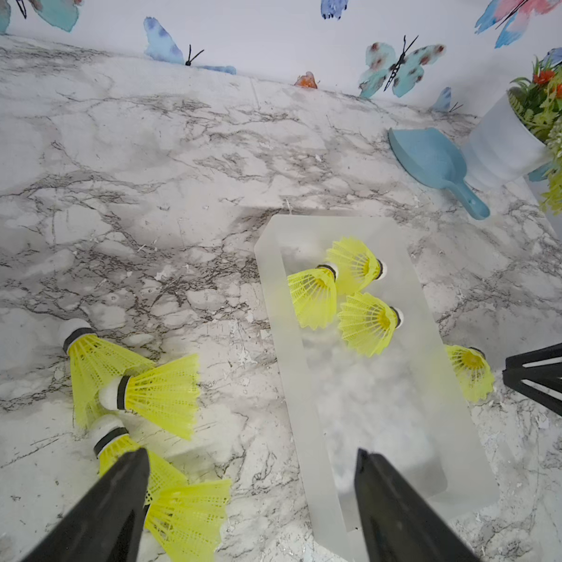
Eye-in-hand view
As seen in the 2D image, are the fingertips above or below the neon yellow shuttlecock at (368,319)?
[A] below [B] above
[A] below
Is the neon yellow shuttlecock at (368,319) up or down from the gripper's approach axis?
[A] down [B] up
[A] down
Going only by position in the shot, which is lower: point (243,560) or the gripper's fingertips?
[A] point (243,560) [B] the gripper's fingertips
[A] point (243,560)
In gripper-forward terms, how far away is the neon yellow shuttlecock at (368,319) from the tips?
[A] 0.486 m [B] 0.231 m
[B] 0.231 m
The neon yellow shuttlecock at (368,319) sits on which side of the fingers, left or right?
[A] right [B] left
[A] right
